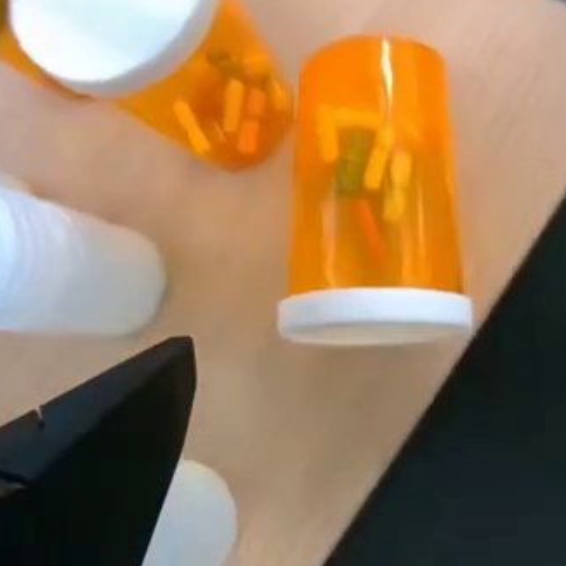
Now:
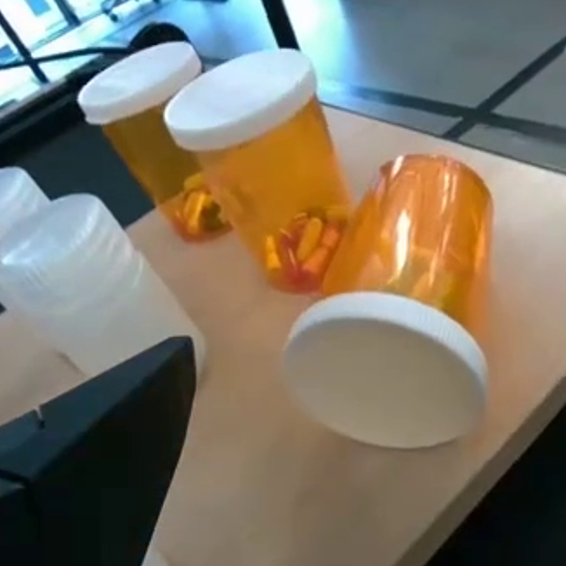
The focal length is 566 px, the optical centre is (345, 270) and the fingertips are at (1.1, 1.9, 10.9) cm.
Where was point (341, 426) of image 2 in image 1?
[333, 342]
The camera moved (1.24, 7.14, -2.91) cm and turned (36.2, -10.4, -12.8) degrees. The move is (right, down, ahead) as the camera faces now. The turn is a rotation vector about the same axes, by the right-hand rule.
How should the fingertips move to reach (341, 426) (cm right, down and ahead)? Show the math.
Match in image 1: (333, 342)
Lens distortion: small
With the camera's turn undone = (333, 342) rotated by (-36.2, 10.4, 12.8) degrees = (381, 815)
Parallax in y = 815 - 426 = 389 px
Pixels from centre = 815 - 270 = 545 px
Depth = (focal length * move down - pixels from centre * move ahead) / parallax = (566 * 7.14 - 545 * (-2.91)) / 389 = (4041.24 - (-1585.95)) / 389 = 5627.19 / 389 = 14.5 cm
Right of the camera = (x - centre x) * depth / focal length = (341 - 345) * 14.5 / 566 = -0.1 cm
Down from the camera = (y - centre y) * depth / focal length = (426 - 270) * 14.5 / 566 = 4.0 cm
From the fingertips = (right, down, depth) - fingertips = (-0.1, 4.0, 14.5) - (1.1, 1.9, 10.9) = (-1.2, 2.1, 3.6) cm
If I closed now, would that point be between the fingertips? no
